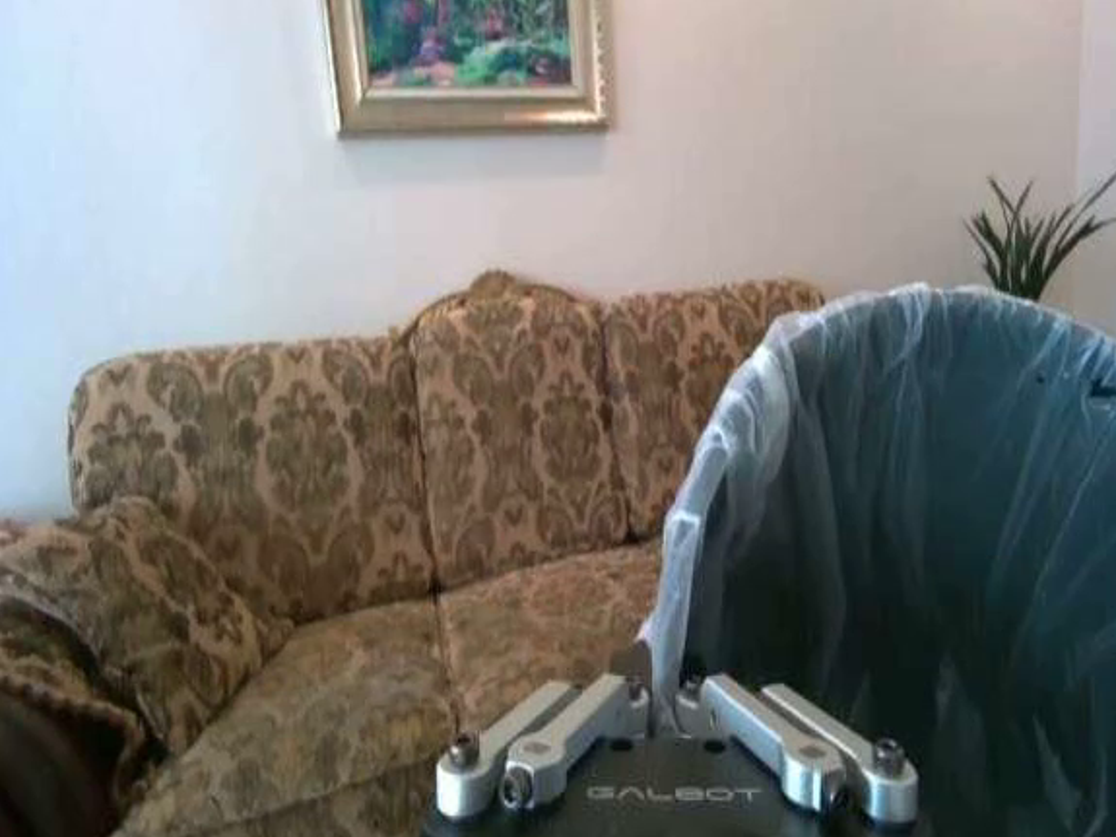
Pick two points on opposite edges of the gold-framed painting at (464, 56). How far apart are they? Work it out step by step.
True size ≈ 77.6 cm
Opposite edges: (332, 59), (603, 54)
Size in the image = √((603 - 332)² + (59 - 54)²) = 271 px
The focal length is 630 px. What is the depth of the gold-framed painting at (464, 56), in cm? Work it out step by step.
Depth = focal length × true size / size in the image = 630 × 77.6 / 271 = 180.4 cm
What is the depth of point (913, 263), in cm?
241.5
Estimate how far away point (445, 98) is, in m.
1.82
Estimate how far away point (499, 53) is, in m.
1.86
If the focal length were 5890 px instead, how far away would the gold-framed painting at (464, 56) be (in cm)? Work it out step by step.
Depth = focal length × true size / size in the image = 5890 × 77.6 / 271 = 1686.6 cm
